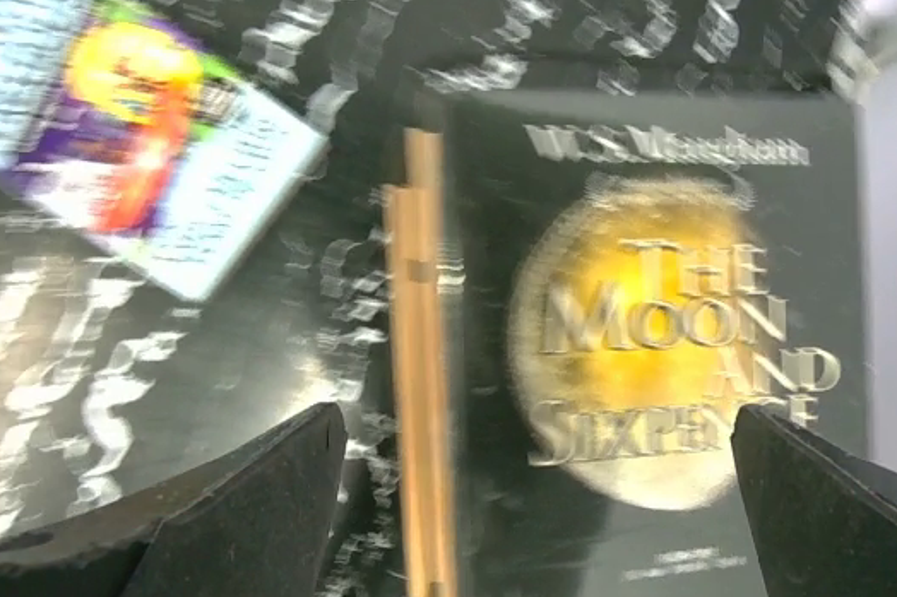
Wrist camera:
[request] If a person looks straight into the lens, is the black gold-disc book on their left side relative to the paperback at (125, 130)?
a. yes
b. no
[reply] a. yes
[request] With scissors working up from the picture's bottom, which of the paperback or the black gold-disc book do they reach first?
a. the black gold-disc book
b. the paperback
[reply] a. the black gold-disc book
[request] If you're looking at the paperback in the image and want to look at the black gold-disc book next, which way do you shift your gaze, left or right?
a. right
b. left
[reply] a. right
